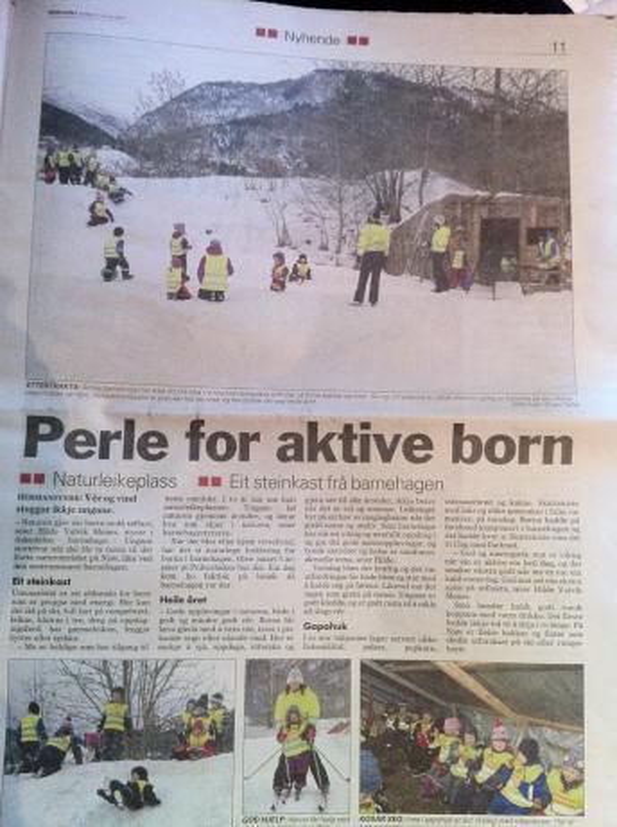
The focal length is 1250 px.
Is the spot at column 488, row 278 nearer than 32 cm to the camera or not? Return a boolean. False
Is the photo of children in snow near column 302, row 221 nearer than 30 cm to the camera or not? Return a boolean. False
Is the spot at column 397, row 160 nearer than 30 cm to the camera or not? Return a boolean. False
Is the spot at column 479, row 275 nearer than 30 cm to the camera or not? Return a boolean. False
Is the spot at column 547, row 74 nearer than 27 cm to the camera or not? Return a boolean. False
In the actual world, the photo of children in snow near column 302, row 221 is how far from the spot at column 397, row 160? Roughly 2.1 in in a straight line.
